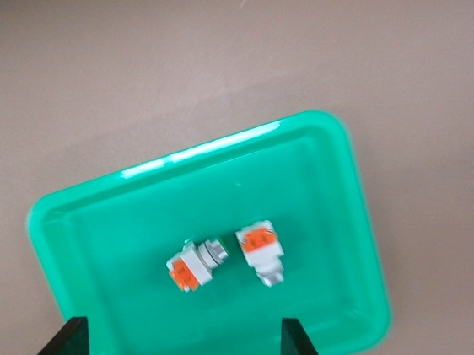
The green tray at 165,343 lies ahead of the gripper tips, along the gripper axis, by 203mm.
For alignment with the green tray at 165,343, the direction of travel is left.
